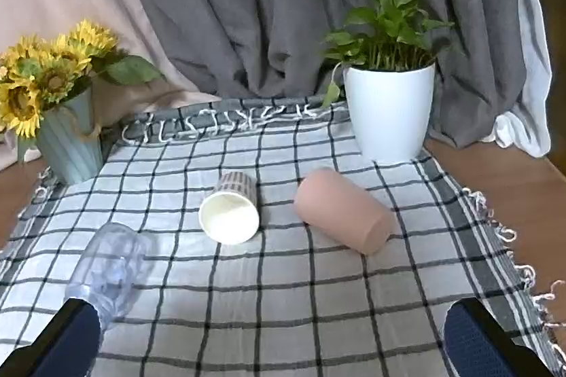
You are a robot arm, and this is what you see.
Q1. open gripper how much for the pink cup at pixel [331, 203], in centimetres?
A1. To grasp the pink cup at pixel [331, 203], the gripper must open about 6.5 centimetres.

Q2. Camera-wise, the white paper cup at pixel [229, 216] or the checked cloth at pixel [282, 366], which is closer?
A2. In the depth comparison of the white paper cup at pixel [229, 216] and the checked cloth at pixel [282, 366], the closer one is the checked cloth.

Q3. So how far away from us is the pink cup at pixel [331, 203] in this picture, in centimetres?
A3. The estimated depth of the pink cup at pixel [331, 203] from the camera is 47.0 centimetres.

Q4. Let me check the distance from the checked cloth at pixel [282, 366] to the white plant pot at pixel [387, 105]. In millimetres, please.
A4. distance from the checked cloth at pixel [282, 366] to the white plant pot at pixel [387, 105] is roughly 374 millimetres

